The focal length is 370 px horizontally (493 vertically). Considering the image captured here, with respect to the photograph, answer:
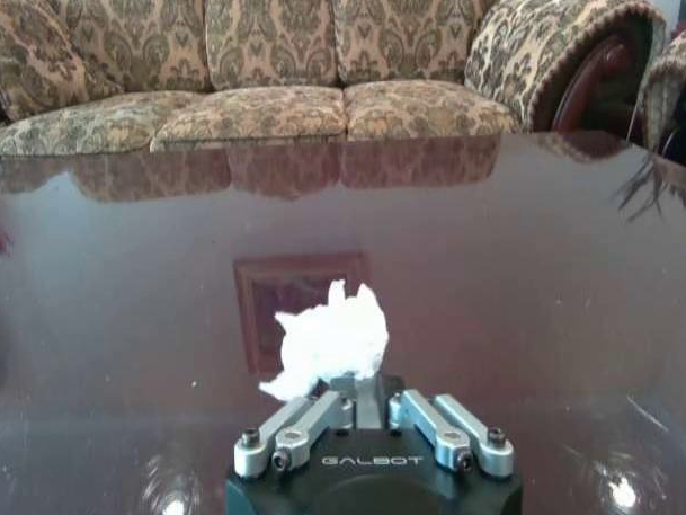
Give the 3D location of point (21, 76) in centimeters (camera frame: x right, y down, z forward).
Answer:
(-103.0, -43.5, 117.3)

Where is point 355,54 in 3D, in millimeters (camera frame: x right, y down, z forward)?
(50, -628, 1526)

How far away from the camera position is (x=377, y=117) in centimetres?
109.4

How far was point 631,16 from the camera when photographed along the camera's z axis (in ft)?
3.214

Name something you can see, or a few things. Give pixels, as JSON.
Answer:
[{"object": "tissue", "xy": [327, 342]}]

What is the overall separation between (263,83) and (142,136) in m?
0.602

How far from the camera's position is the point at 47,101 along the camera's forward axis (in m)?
1.219

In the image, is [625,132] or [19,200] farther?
[625,132]

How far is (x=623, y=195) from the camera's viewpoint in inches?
19.68

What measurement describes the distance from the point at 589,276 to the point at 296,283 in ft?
0.943

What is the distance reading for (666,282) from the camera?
0.346m

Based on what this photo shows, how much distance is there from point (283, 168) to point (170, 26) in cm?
120.8

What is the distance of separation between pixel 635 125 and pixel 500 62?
42.7 centimetres

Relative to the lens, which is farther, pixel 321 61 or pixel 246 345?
pixel 321 61

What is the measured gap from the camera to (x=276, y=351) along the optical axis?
293mm

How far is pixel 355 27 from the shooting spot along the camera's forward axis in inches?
59.37

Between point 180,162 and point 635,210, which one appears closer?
point 635,210

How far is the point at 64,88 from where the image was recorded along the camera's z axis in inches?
50.21
